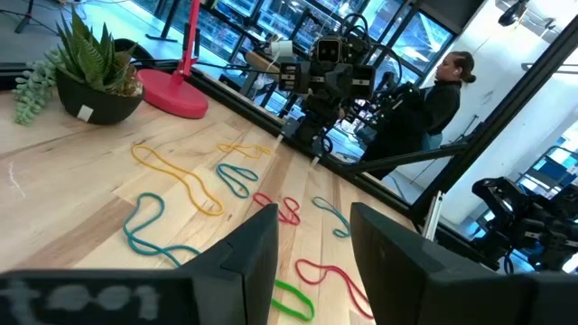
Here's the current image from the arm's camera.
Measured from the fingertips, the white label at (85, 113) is 39 cm away.
